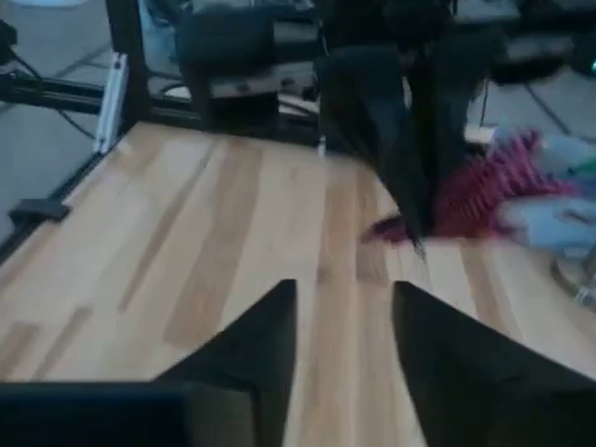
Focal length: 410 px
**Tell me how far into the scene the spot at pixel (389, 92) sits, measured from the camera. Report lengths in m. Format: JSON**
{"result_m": 0.167}

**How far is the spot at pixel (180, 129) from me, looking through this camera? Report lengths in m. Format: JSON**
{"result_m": 0.688}

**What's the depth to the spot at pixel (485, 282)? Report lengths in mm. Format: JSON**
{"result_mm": 478}

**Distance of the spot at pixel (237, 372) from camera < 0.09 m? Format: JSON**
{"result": true}

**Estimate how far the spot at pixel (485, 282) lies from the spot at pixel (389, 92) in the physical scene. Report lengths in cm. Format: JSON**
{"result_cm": 38.0}

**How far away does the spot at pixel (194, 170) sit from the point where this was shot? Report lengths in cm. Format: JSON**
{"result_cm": 59.6}

